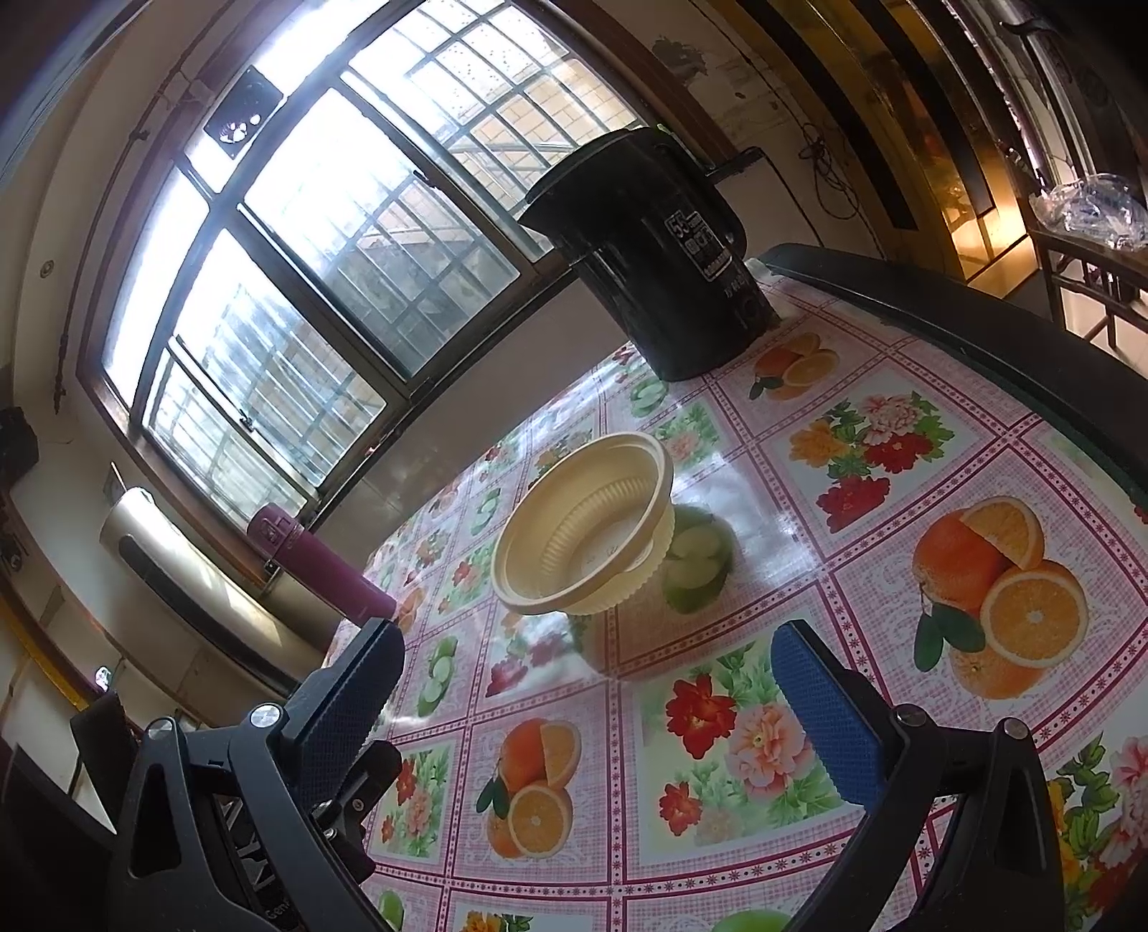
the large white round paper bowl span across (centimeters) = 12.8
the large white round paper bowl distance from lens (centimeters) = 33.8
